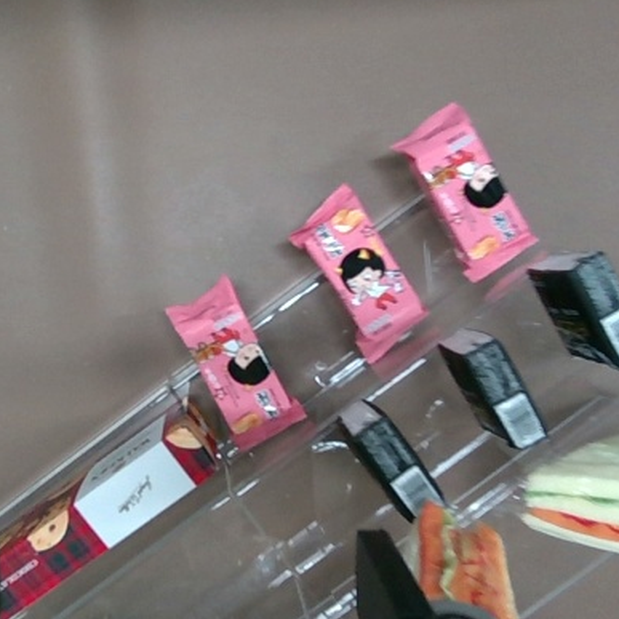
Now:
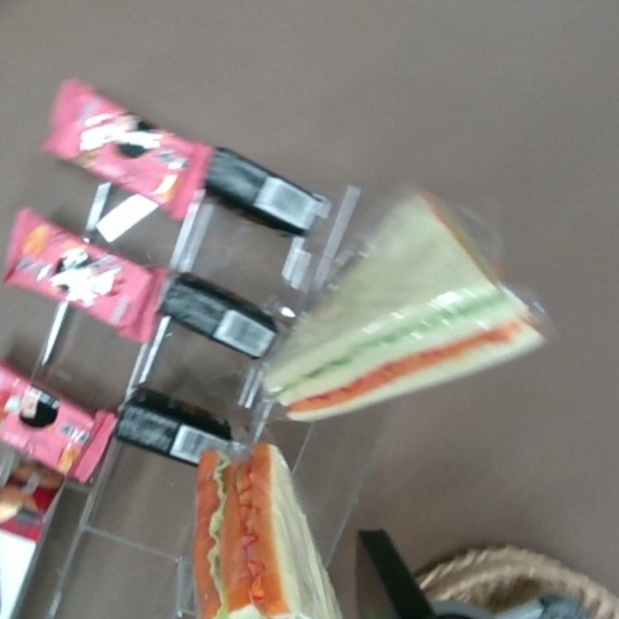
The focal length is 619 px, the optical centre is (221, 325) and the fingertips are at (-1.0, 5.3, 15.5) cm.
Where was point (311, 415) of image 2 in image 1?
[552, 529]
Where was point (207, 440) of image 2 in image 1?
[428, 491]
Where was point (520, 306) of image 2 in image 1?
out of view
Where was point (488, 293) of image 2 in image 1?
out of view
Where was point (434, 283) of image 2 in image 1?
out of view
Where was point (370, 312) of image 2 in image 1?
out of view
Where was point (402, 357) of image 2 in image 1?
out of view
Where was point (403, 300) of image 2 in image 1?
out of view
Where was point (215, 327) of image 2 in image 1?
[500, 400]
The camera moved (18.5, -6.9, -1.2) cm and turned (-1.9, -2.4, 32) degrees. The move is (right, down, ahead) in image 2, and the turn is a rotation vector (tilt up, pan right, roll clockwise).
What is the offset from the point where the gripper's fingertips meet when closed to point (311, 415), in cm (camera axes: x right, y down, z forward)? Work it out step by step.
In image 1: (552, 529)
Lens distortion: small
With the camera's turn undone = (552, 529) rotated by (1.9, 2.4, -32) degrees = (637, 296)
Shift in x = 637 - 311 = 326 px
Pixels from centre = 637 - 221 = 416 px
Depth = (focal length * move right - pixels from centre * move ahead) / shift = (619 * 18.5 - 416 * (-1.2)) / 326 = (11451.5 - (-499.2)) / 326 = 11950.7 / 326 = 36.7 cm
Right of the camera = (x - centre x) * depth / focal length = (311 - 221) * 36.7 / 619 = 5.3 cm
Down from the camera = (y - centre y) * depth / focal length = (415 - 325) * 36.7 / 619 = 5.3 cm
Offset = (right, down, depth) - fingertips = (5.3, 5.3, 36.7) - (-1.0, 5.3, 15.5) = (6.3, 0.0, 21.2) cm
If I closed now, would that point be between the fingertips? no
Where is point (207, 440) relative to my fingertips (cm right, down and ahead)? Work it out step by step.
In image 1: (428, 491)
Lens distortion: small
With the camera's turn undone = (428, 491) rotated by (1.9, 2.4, -32) degrees = (507, 330)
Shift in x = 507 - 207 = 300 px
Pixels from centre = 507 - 221 = 286 px
Depth = (focal length * move right - pixels from centre * move ahead) / shift = (619 * 18.5 - 286 * (-1.2)) / 300 = (11451.5 - (-343.2)) / 300 = 11794.7 / 300 = 39.3 cm
Right of the camera = (x - centre x) * depth / focal length = (207 - 221) * 39.3 / 619 = -0.9 cm
Down from the camera = (y - centre y) * depth / focal length = (440 - 325) * 39.3 / 619 = 7.3 cm
Offset = (right, down, depth) - fingertips = (-0.9, 7.3, 39.3) - (-1.0, 5.3, 15.5) = (0.1, 2.0, 23.8) cm
If I closed now, would that point be between the fingertips? no
